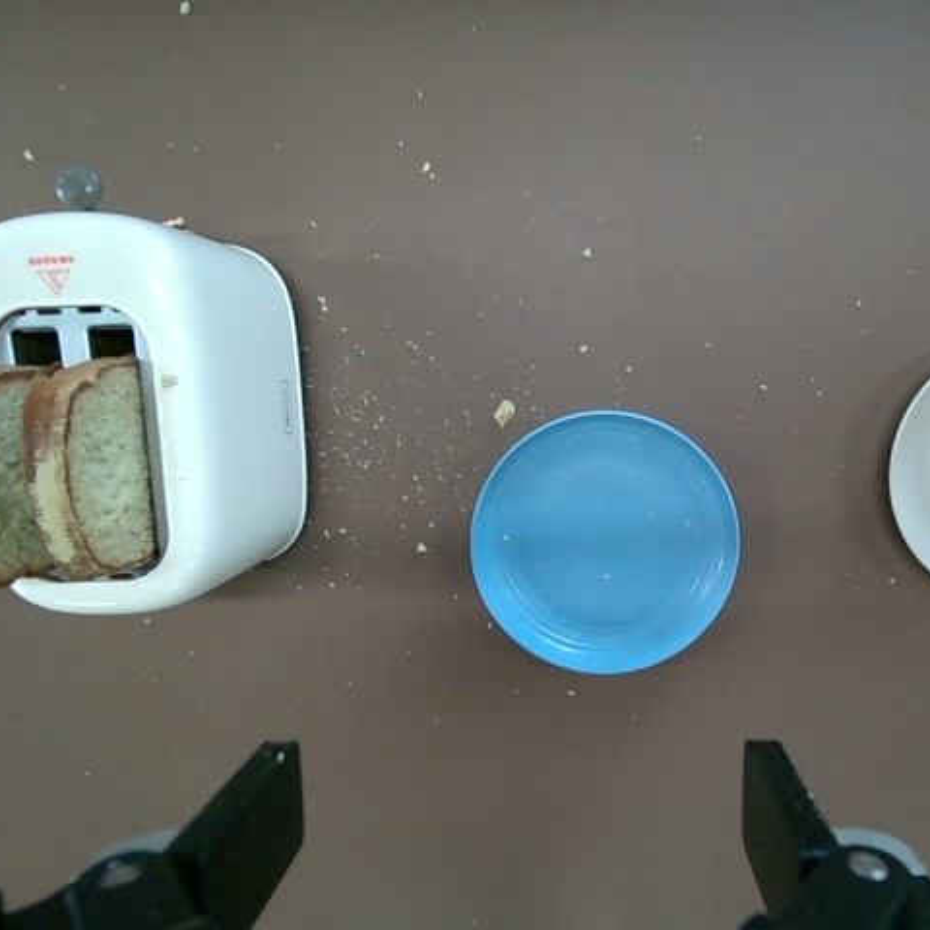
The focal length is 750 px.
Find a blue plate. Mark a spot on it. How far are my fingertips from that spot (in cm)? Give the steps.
Where the fingertips would meet: pixel (525, 757), depth ≈ 16.4 cm
Blue plate: pixel (607, 514), depth ≈ 56.7 cm
Forward = object depth - fingertip depth = 56.7 - 16.4 = 40.3 cm
Right of the fingertips ≈ 3.7 cm
Down from the fingertips ≈ -3.1 cm
Distance = sqrt(forward^2 + right^2 + down^2) = sqrt(40.3^2 + 3.7^2 + (-3.1)^2) = 40.6 cm
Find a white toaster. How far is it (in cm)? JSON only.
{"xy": [68, 289], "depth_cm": 39.4}
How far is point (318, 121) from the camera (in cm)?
53.5
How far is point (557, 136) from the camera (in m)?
0.54
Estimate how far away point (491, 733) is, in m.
0.60
